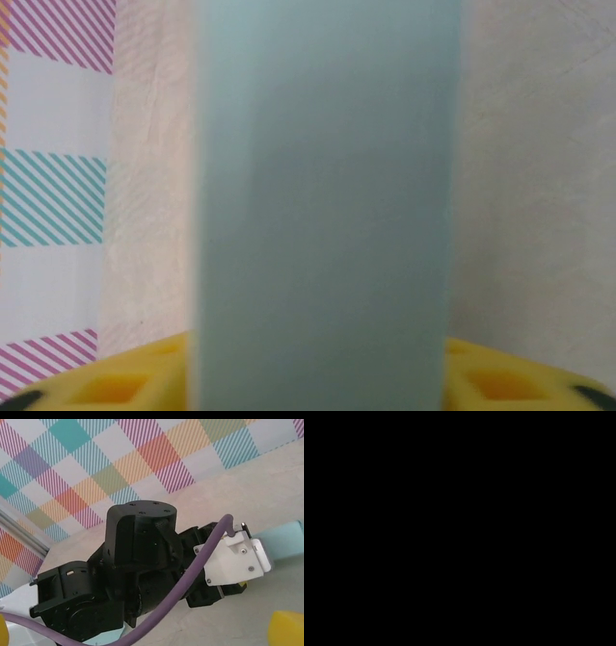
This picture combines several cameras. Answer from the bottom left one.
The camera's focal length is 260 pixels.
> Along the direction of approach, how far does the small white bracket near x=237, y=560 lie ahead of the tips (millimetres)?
178 mm
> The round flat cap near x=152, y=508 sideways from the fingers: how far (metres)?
0.018 m to the right
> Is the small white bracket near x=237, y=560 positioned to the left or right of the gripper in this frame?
right
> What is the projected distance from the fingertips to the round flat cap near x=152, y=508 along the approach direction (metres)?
0.185 m
